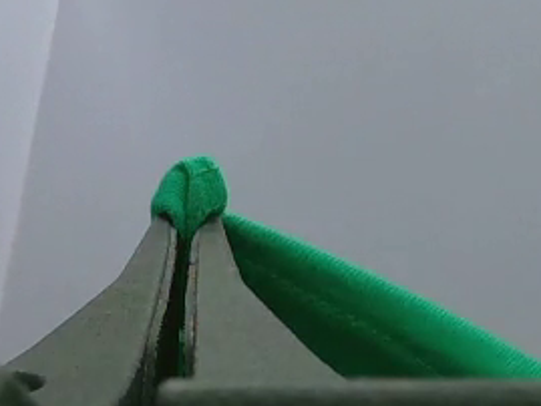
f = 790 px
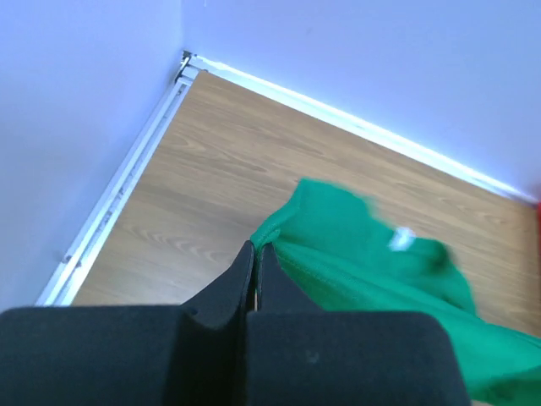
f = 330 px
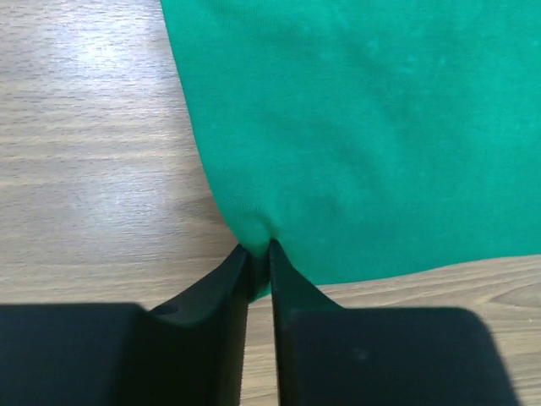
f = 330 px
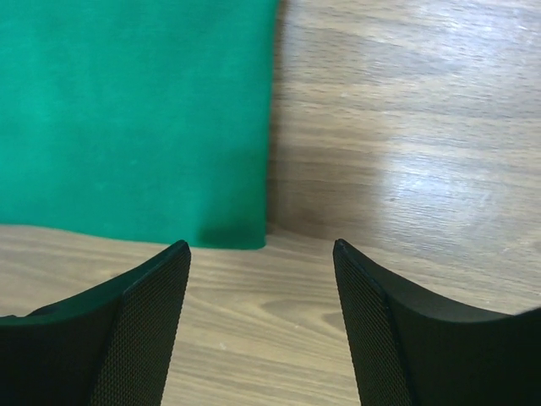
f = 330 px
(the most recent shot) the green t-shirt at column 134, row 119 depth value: 151mm
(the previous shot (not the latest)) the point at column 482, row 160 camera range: 150mm
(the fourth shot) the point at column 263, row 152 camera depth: 149mm
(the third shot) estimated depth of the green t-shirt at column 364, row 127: 137mm
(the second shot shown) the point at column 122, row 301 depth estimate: 434mm
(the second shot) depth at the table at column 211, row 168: 536mm
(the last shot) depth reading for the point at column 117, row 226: 177mm
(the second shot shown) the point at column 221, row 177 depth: 535mm
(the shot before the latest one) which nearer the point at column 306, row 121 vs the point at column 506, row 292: The point at column 306, row 121
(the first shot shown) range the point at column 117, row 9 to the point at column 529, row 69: 478mm
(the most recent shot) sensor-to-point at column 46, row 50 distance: 143mm
